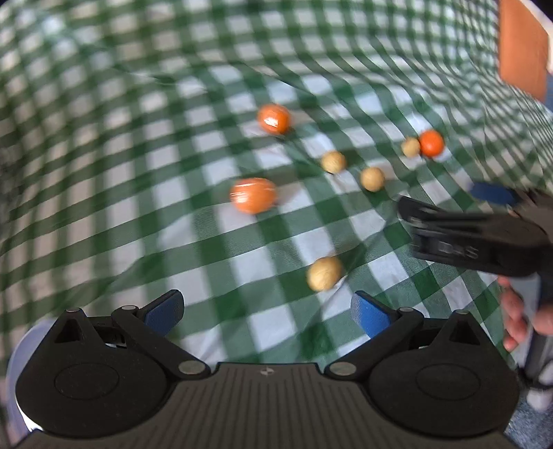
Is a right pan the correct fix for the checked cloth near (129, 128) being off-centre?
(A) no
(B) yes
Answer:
A
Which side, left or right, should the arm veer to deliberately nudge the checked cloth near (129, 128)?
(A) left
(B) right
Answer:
A
